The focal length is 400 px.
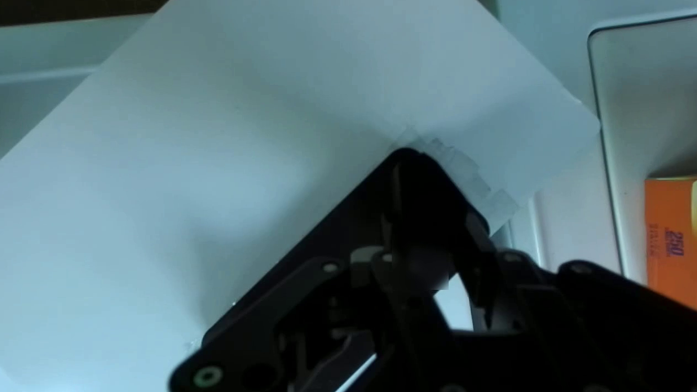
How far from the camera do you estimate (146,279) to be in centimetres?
17.1

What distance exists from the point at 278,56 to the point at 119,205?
0.296ft

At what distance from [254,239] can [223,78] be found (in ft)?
0.224

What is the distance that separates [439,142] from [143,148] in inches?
4.90

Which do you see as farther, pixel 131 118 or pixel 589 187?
pixel 589 187

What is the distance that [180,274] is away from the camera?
172 millimetres

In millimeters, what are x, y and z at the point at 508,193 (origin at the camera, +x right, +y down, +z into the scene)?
(71, -1, 180)

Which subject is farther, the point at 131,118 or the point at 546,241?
the point at 546,241

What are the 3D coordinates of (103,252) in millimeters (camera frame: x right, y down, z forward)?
(-102, 24, 169)

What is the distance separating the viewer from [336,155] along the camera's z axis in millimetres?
174

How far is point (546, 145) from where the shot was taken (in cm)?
18.0

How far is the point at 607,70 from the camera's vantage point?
0.367 metres

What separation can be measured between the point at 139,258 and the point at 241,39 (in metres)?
0.100

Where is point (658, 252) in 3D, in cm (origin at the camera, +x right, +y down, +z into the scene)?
(27.2, 5.0, 35.4)

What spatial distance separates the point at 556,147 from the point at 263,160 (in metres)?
0.129

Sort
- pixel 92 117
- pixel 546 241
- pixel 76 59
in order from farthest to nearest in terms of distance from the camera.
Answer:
1. pixel 546 241
2. pixel 76 59
3. pixel 92 117

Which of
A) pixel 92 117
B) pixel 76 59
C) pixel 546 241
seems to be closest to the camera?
pixel 92 117

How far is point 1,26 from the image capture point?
30.5 cm

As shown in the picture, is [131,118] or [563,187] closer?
[131,118]

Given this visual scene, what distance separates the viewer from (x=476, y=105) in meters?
0.176

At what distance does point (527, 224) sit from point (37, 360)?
13.79 inches

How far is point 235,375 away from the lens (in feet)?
0.267

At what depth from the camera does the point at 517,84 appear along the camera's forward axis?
177 millimetres
